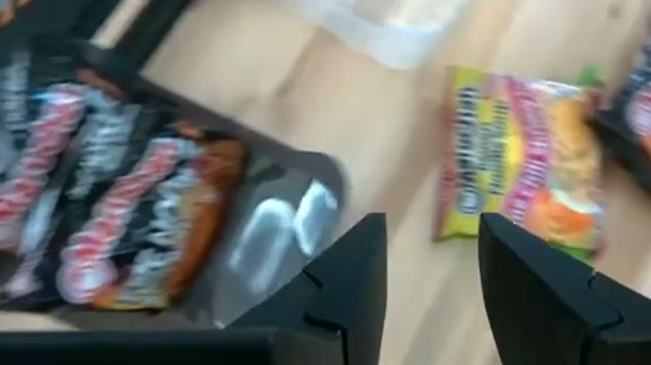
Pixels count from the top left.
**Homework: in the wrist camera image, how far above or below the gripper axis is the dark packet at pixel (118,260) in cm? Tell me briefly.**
Nudge it 7.9 cm down.

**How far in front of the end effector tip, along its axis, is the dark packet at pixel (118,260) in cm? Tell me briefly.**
Approximately 11.1 cm.

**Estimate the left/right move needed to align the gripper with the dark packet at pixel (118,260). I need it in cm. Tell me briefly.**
Something like 14.9 cm to the left.

